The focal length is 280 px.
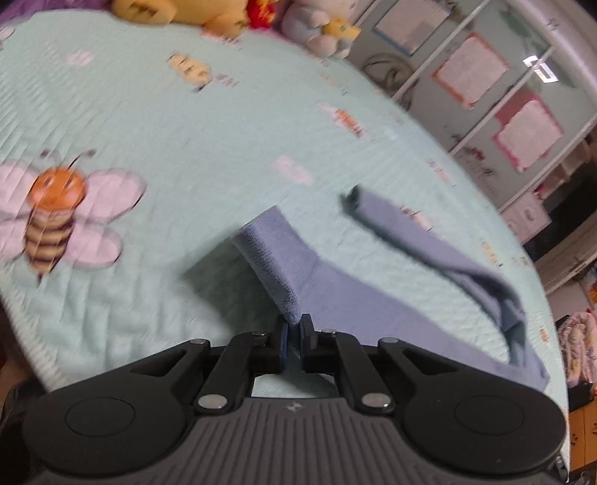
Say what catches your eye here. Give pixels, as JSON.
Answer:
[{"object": "blue sweater", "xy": [347, 299]}]

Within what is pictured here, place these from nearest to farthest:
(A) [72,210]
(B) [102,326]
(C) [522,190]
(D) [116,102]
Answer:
1. (B) [102,326]
2. (A) [72,210]
3. (D) [116,102]
4. (C) [522,190]

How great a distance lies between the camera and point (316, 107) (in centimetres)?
52.4

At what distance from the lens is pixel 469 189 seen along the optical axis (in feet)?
3.510

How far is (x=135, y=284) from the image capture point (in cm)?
15.5

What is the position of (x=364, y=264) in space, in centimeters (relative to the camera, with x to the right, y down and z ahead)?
(7.7, 1.3, 29.6)

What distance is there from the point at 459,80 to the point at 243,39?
2.023 meters

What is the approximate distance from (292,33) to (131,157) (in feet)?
3.970

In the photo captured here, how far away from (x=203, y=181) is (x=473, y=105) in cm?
246.7

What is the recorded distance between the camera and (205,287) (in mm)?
182

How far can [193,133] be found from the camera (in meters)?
0.269

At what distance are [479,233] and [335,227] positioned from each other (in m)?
0.685

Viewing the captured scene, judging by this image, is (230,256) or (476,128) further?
(476,128)

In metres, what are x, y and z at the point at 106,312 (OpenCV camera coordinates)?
(-0.110, 0.035, 0.134)

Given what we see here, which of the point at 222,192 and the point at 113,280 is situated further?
the point at 222,192

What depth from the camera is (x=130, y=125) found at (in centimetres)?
22.5

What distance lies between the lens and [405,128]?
971mm

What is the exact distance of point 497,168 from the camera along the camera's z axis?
1851mm
